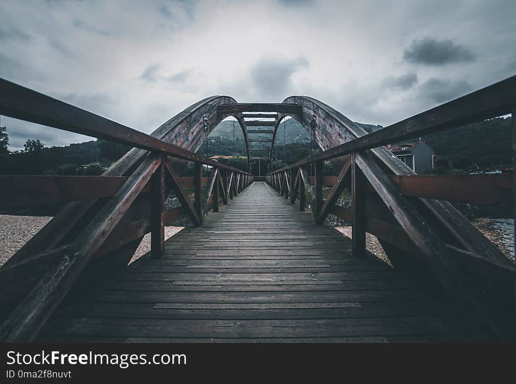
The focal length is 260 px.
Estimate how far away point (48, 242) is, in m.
1.578
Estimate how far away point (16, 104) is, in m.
1.216
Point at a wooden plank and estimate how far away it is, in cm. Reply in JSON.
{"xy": [426, 245], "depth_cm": 156.9}
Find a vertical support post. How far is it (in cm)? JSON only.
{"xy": [357, 209], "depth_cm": 253.3}
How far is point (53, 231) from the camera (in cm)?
162.4
